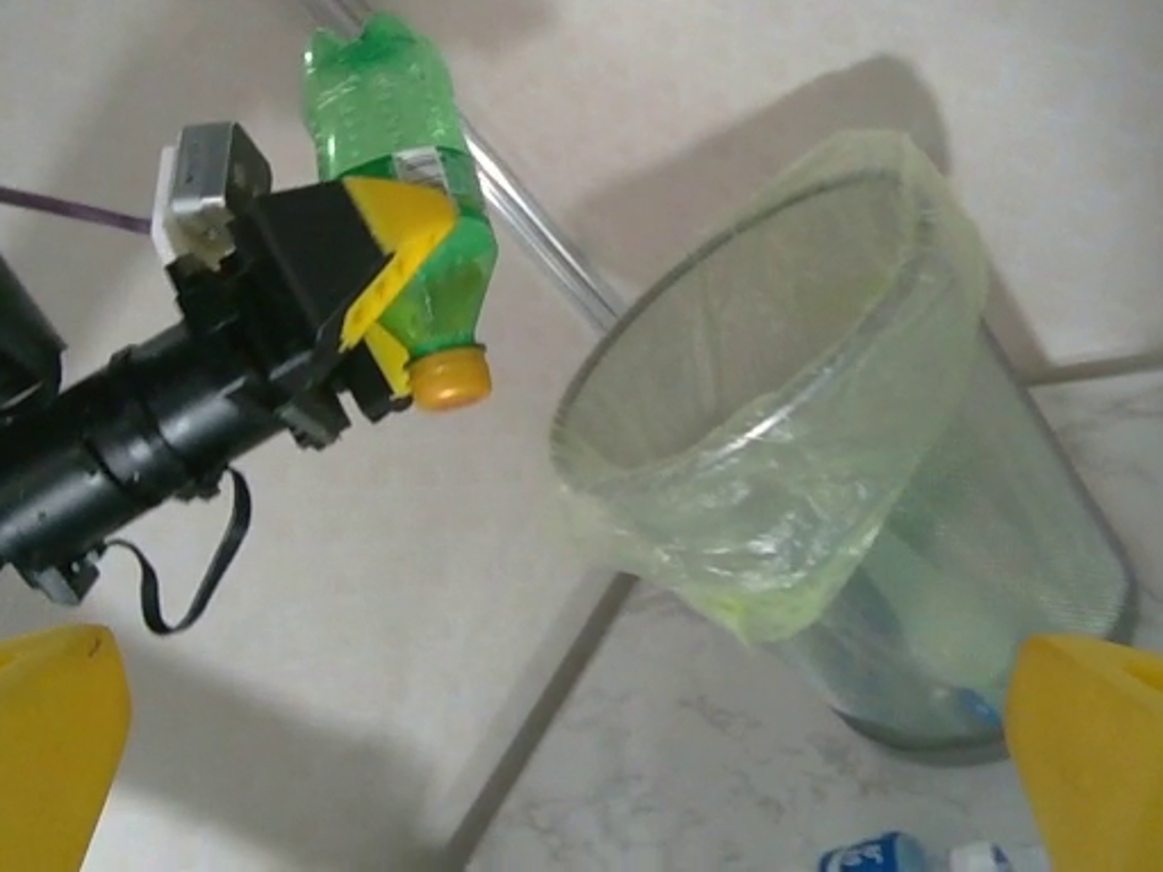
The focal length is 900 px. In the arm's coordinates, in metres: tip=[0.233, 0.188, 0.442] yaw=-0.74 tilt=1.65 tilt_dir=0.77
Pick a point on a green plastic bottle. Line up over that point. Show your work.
Green plastic bottle: at (383, 119)
Going straight down, the gripper lands: below the image
Error right in the image ≈ -0.038 m
Error up in the image ≈ 0.281 m
Image right, in the arm's axes = (cos(yaw), sin(yaw)) = (cos(-0.74), sin(-0.74)) = (0.738, -0.674)
Image up, in the arm's axes = (-sin(yaw), cos(yaw)) = (0.674, 0.738)
Move = error right × image right + error up × image up = -0.038 × (0.738, -0.674) + 0.281 × (0.674, 0.738) = (0.161, 0.233) m
Target = tip + move = (0.233, 0.188) + (0.161, 0.233) = (0.394, 0.421) m
Length of the move = √(0.161² + 0.233²) = 0.283 m
Lined up before the move (within 0.02 m)? 0.283 ≥ 0.02, so no
